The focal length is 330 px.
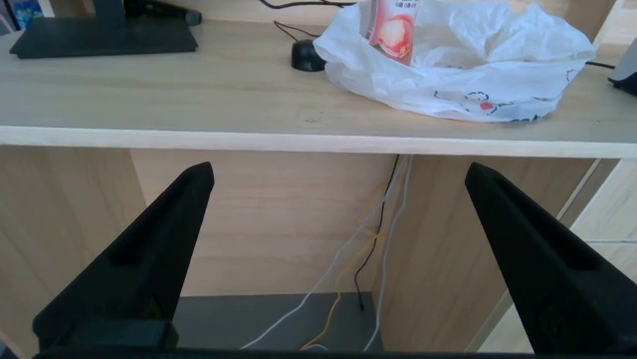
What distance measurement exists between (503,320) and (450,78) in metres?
0.441

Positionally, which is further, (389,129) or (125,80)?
(125,80)

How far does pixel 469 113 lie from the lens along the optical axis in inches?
13.27

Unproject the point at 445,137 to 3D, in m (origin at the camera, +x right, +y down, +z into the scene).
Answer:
(0.118, -0.049, 0.312)

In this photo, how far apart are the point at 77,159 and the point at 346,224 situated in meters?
0.696

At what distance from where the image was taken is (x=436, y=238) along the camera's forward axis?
0.726 metres

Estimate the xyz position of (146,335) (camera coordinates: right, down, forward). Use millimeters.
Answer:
(-35, 29, 65)

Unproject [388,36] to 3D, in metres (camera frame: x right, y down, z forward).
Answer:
(0.079, -0.179, 0.383)

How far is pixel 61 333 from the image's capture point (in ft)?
0.208

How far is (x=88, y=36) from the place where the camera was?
46.7 cm

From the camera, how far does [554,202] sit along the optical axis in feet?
1.408

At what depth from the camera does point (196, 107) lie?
12.86 inches

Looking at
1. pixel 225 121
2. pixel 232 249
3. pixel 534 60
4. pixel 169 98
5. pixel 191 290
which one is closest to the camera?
pixel 225 121

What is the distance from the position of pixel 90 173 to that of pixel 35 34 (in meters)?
0.271

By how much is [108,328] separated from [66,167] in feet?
2.190

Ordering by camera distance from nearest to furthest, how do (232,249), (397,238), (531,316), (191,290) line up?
1. (531,316)
2. (397,238)
3. (232,249)
4. (191,290)

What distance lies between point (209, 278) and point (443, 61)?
1.025m

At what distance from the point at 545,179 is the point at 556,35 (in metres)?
0.184

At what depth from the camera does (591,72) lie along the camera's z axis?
54.5cm

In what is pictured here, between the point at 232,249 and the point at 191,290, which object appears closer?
the point at 232,249

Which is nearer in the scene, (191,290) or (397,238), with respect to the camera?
(397,238)

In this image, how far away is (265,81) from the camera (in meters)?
0.408

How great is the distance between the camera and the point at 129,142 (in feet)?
0.924
